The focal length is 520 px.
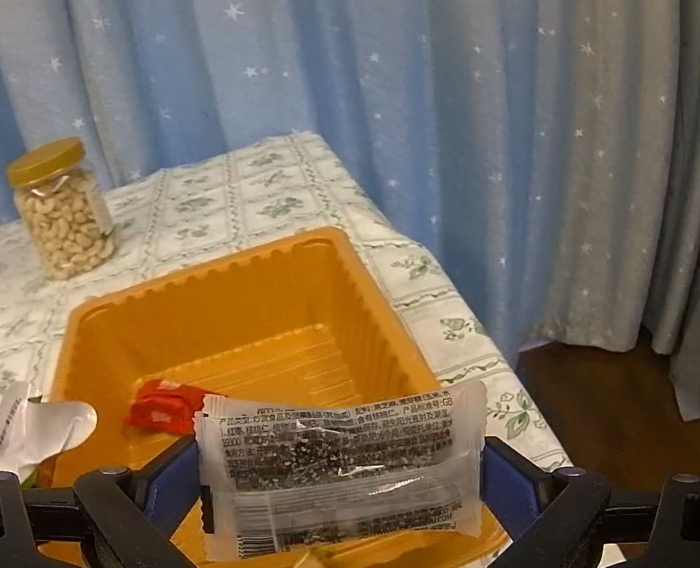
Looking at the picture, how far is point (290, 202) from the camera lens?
22.54 inches

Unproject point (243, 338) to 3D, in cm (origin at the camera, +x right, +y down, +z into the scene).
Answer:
(-7.9, 4.1, 38.6)

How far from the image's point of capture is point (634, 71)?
917 millimetres

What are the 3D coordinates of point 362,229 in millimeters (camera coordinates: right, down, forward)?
(12, -52, 499)

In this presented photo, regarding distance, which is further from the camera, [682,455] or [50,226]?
[682,455]

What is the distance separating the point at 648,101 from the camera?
0.93 meters

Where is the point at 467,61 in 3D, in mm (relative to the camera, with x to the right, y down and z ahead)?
(196, -375, 811)

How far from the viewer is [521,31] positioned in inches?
33.03

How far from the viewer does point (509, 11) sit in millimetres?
800

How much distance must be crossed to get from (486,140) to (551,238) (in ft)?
1.34

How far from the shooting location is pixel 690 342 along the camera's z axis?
43.53 inches

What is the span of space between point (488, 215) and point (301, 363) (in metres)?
0.69

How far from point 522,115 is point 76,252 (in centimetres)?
80.4

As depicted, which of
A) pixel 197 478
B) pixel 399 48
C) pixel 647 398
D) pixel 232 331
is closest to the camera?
pixel 197 478

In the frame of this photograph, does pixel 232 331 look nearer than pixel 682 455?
Yes

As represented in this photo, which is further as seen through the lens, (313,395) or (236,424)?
(313,395)

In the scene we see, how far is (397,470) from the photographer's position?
0.12 metres

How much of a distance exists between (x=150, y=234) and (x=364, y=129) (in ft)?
1.58

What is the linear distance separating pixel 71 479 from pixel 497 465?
0.23m

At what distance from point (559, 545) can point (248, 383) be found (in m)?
0.31

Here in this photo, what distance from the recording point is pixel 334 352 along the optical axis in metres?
0.37

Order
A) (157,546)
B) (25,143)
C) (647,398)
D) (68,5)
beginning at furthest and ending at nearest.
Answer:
(647,398), (25,143), (68,5), (157,546)

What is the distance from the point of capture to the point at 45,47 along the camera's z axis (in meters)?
0.63
